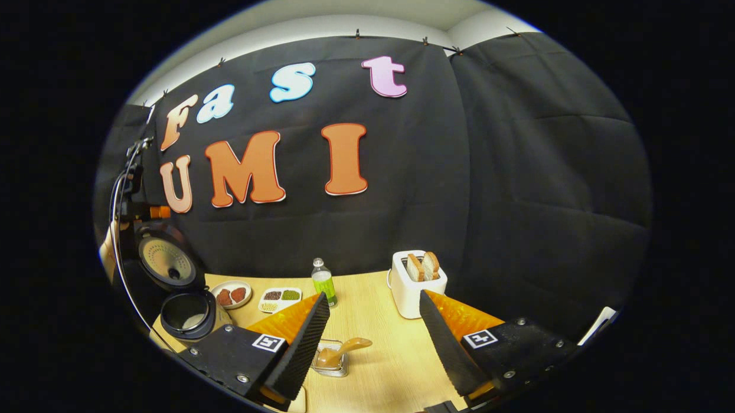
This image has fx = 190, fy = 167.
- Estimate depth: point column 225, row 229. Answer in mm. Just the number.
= 638
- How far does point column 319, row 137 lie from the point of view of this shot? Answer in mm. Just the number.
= 634
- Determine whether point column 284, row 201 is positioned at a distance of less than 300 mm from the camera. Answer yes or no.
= No.
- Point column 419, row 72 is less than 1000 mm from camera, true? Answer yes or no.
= Yes.
